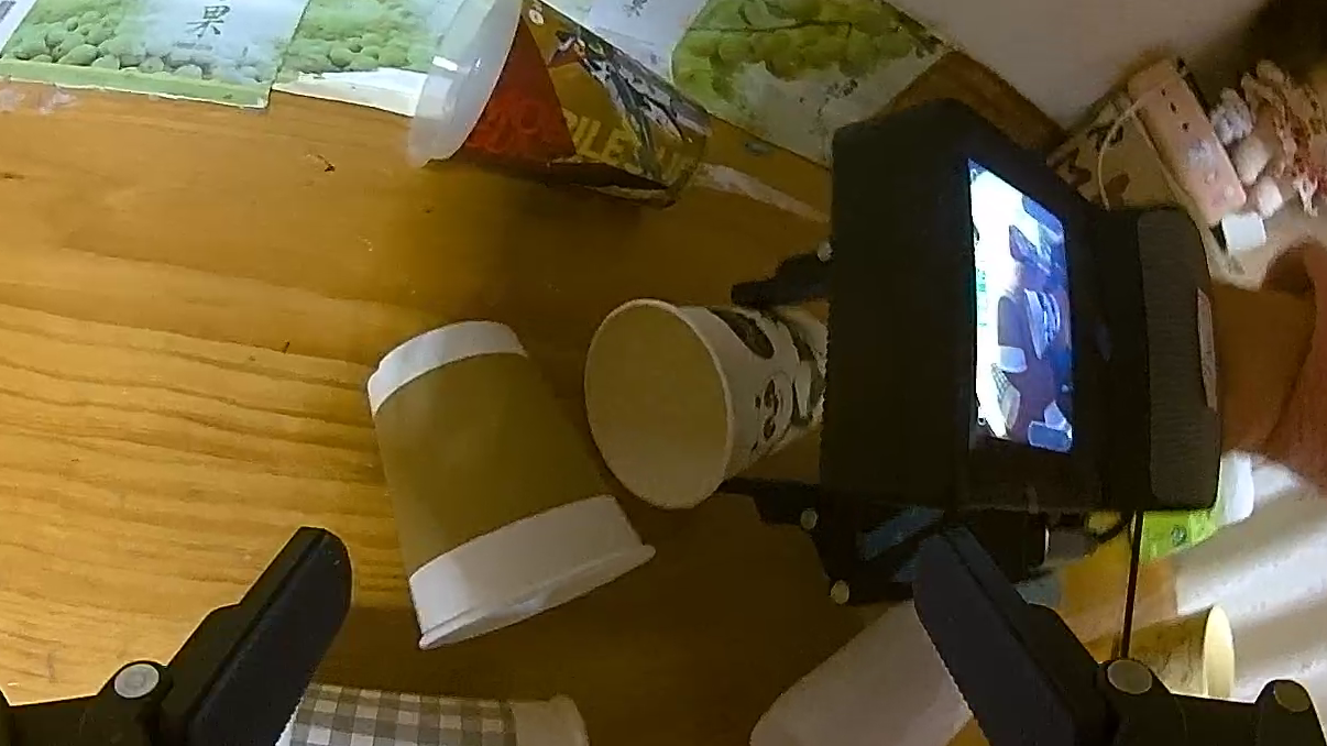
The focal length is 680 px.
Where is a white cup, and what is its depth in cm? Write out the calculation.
Position in the image: (693, 391)
Endpoints: (695, 504), (709, 309)
Apparent size = √((709 − 695)² + (504 − 309)²) = 196 px
Physical size ≈ 6.6 cm
Distance from the camera = focal length × physical size ÷ apparent size = 680 × 6.6 ÷ 196 = 22.9 cm
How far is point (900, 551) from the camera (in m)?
0.188
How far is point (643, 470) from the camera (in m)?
0.240
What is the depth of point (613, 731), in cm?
21.0
